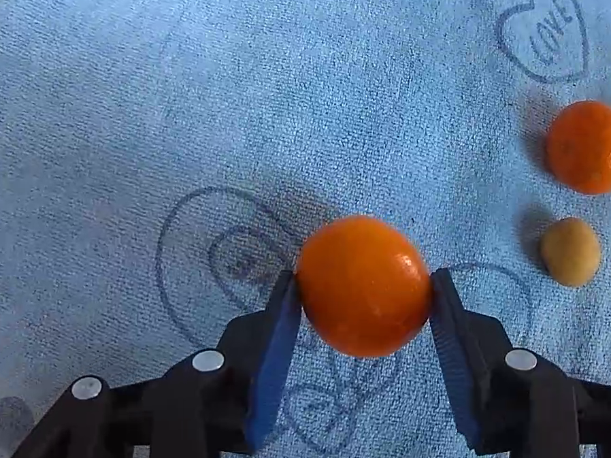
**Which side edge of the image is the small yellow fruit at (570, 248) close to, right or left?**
right

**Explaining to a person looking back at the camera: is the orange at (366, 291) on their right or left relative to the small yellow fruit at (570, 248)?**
right

